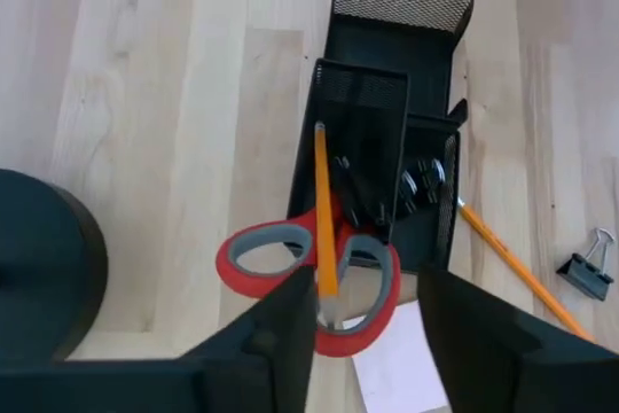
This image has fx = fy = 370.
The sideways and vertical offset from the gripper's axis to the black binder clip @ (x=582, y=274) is 17.7 centimetres to the right and 8.3 centimetres down.
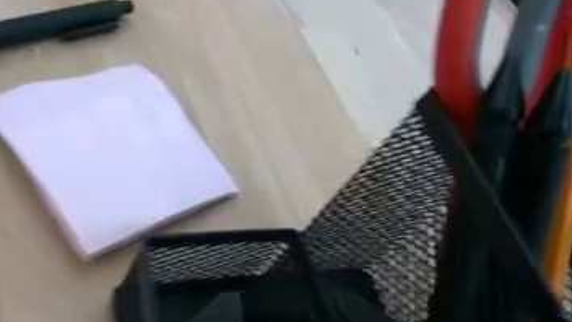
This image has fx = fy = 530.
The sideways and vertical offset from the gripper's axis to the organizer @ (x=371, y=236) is 2.7 centimetres to the right and 0.1 centimetres up.
